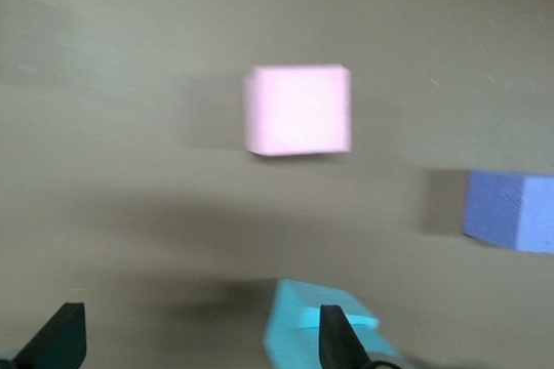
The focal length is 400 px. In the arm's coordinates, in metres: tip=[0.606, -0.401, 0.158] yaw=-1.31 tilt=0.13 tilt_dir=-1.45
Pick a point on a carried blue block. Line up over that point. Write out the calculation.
Carried blue block: pixel (509, 207)
Going straight down, the gripper lands at: (191, 217)
Gap right in the image ~ 0.249 m
Gap up in the image ~ 0.007 m
Image right, in the arm's axes = (cos(yaw), sin(yaw)) = (cos(-1.31), sin(-1.31)) = (0.258, -0.966)
Image up, in the arm's axes = (-sin(yaw), cos(yaw)) = (0.966, 0.258)
Move = gap right * image right + gap up * image up = 0.249 * (0.258, -0.966) + 0.007 * (0.966, 0.258) = (0.071, -0.239) m
Target = tip + move = (0.606, -0.401) + (0.071, -0.239) = (0.677, -0.640) m
Distance to move = sqrt(0.071**2 + (-0.239)**2) = 0.249 m
Lined up before moving (within 0.02 m)? 0.249 >= 0.02, so no
